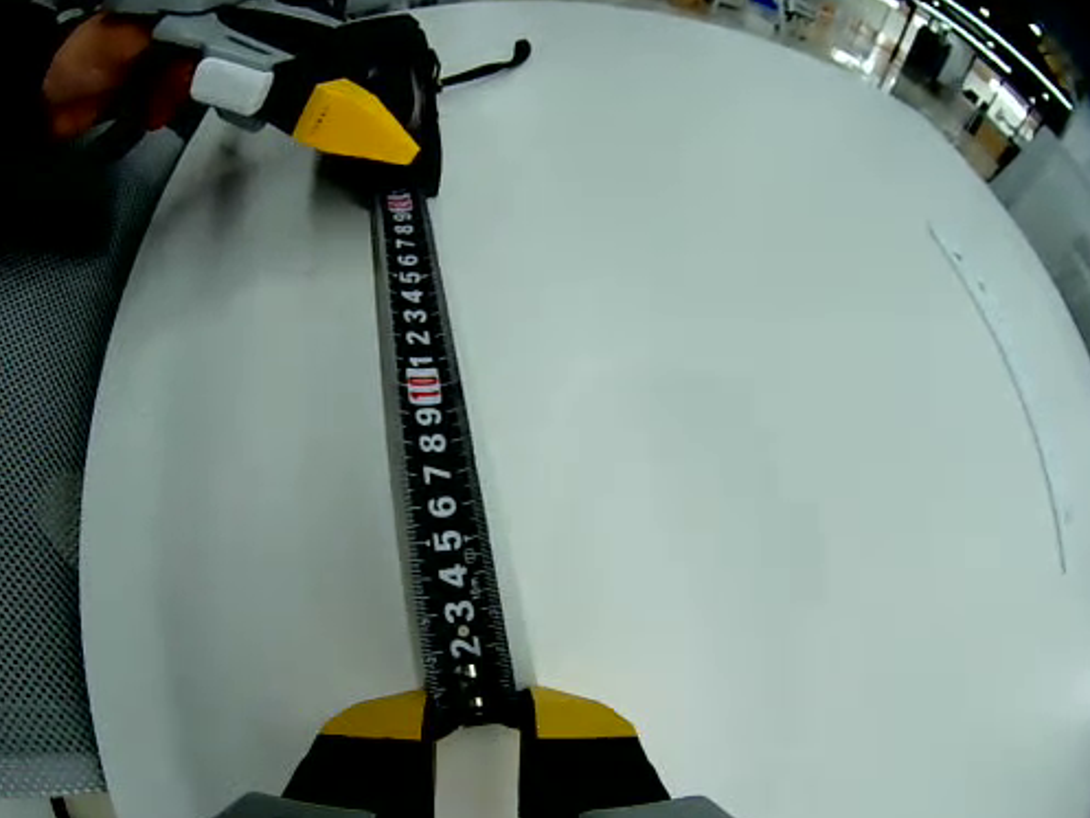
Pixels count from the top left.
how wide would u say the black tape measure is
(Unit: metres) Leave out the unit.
0.023

